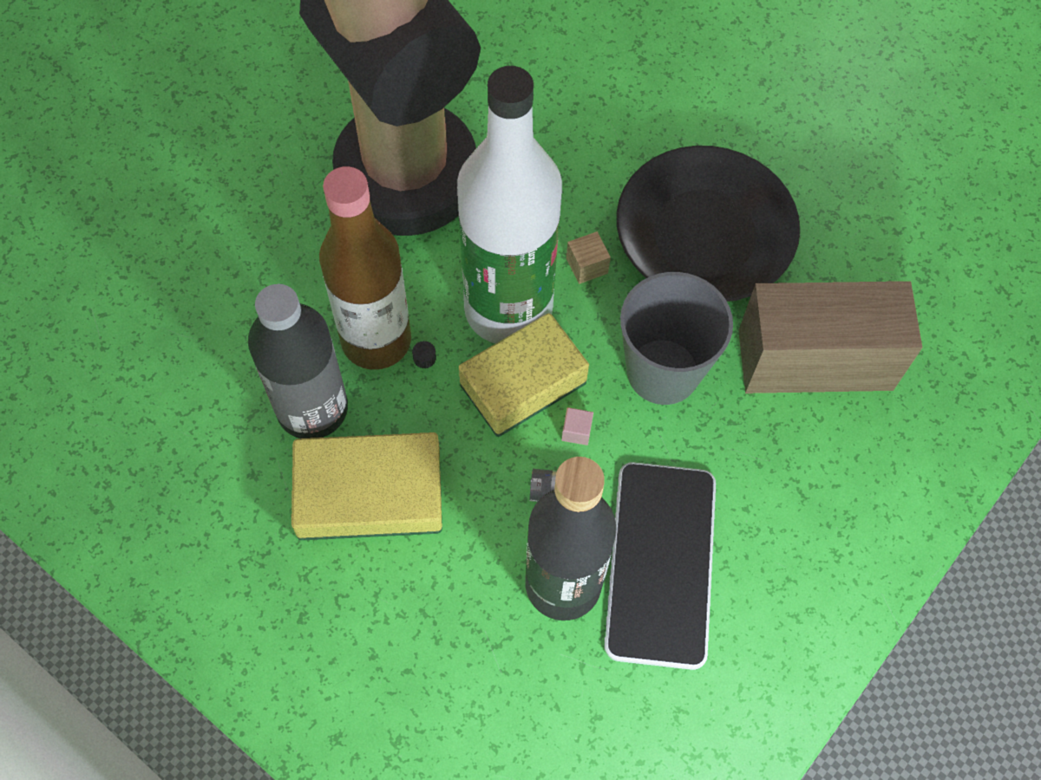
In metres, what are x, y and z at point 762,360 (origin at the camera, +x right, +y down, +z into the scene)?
(0.190, -0.024, 1.002)

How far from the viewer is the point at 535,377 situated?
1023 millimetres

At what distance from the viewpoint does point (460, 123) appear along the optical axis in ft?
3.699

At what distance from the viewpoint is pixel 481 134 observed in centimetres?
116.5

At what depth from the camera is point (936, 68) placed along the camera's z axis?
1203 millimetres

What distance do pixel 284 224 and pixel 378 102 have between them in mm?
222

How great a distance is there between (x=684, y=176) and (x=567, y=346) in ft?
0.706

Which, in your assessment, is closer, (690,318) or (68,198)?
(690,318)

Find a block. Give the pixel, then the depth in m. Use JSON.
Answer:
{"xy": [587, 257], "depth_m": 1.081}

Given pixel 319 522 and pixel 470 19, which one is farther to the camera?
pixel 470 19

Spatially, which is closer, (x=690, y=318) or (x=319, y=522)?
(x=319, y=522)

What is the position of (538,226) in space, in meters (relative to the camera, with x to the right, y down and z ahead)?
(0.013, -0.118, 0.915)

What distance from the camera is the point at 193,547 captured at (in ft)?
3.278

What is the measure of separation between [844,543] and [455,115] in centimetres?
50.0

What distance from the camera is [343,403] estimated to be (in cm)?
102.8

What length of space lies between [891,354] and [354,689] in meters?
0.489

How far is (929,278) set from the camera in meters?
1.108

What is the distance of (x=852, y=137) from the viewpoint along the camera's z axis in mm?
1169
